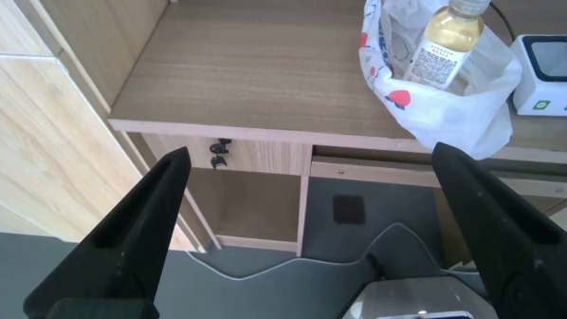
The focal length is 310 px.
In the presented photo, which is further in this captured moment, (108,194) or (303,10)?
(108,194)

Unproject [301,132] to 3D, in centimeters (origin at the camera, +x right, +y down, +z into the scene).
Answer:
(2.7, -3.9, 46.9)

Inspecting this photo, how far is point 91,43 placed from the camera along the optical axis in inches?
17.52

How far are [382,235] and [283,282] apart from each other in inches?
15.41

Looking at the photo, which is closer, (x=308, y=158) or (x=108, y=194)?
(x=308, y=158)

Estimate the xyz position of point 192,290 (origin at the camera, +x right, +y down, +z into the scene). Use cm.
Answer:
(-30.5, 43.5, 102.8)

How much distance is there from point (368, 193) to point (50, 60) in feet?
3.487

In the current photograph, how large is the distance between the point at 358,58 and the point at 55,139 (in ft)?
1.819

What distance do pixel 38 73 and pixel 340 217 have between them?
38.50 inches

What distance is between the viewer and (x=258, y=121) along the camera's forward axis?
481 mm

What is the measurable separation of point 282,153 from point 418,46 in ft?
0.849

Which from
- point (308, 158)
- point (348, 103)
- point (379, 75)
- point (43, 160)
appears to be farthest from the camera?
point (43, 160)

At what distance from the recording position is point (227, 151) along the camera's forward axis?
522 mm

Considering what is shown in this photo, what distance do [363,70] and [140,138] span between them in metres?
0.401

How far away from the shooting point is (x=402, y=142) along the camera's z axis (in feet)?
1.541

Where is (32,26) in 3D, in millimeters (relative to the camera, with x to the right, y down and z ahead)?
(-288, -153, 361)

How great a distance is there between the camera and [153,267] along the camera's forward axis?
0.313 ft

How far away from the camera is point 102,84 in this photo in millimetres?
476

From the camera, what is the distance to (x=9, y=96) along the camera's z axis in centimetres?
46.2

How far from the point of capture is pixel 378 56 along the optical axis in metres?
0.418

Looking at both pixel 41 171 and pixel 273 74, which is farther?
pixel 41 171

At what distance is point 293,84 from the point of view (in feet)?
1.732

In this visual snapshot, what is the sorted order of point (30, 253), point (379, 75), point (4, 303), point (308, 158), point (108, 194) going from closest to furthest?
1. point (379, 75)
2. point (308, 158)
3. point (108, 194)
4. point (4, 303)
5. point (30, 253)
